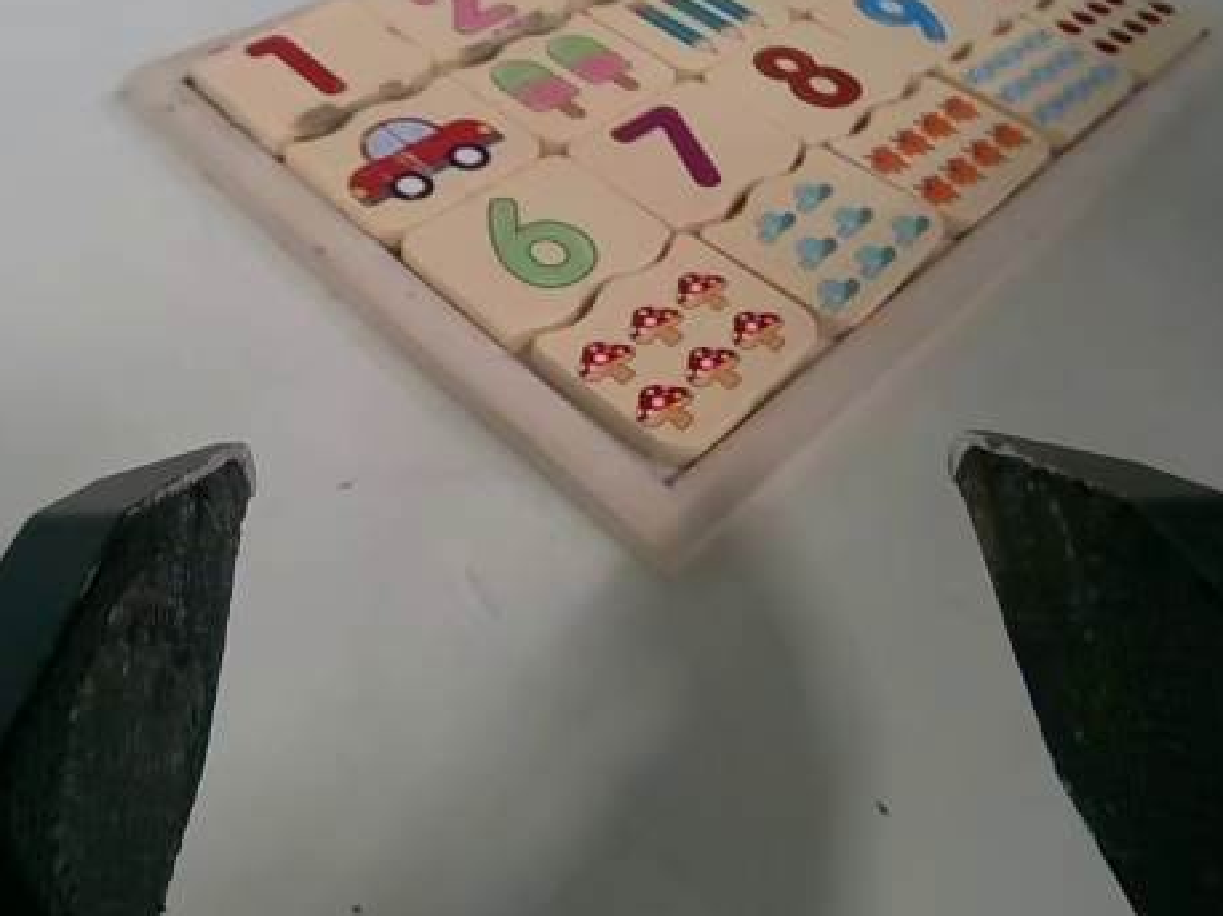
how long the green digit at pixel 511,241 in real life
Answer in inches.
0.7 inches
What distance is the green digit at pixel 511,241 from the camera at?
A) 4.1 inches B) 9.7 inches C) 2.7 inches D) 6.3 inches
D
